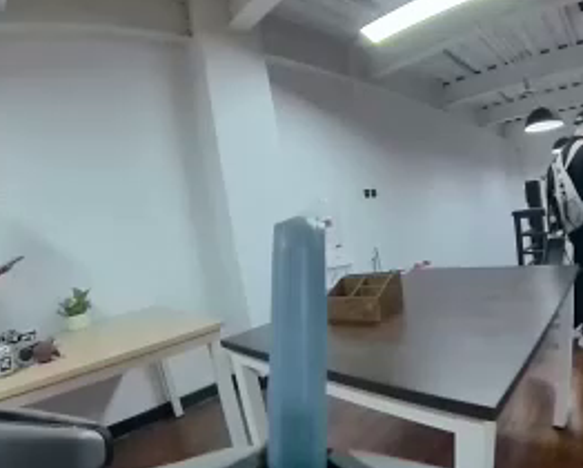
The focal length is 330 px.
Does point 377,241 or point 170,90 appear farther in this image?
point 377,241

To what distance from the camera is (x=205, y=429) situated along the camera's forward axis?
1.730m

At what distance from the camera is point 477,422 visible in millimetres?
410

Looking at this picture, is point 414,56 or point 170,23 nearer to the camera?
point 170,23

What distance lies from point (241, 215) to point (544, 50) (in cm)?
406.1

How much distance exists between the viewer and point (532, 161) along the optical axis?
4.930 meters

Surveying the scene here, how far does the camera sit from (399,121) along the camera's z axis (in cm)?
366.8

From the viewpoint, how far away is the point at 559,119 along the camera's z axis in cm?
307.6

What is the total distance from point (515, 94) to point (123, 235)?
5.580 meters

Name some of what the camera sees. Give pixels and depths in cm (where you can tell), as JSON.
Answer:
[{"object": "long dark-topped table", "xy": [459, 326], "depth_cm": 74.4}, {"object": "small wooden box", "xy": [359, 295]}, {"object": "blue utility knife", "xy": [297, 386], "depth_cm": 8.8}, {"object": "light wooden table", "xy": [105, 355], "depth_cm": 98.5}]

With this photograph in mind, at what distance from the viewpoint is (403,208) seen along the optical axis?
11.675 feet

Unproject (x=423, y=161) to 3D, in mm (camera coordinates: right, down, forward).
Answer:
(1567, -891, 3879)

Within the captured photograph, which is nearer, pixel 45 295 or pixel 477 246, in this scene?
pixel 45 295

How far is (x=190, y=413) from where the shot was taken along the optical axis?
6.290 ft

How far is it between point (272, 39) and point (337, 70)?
28.06 inches

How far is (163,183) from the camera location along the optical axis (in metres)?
2.100

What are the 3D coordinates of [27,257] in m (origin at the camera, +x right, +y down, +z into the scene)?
(-1.443, 0.082, 1.573)

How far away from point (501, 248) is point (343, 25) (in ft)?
14.322
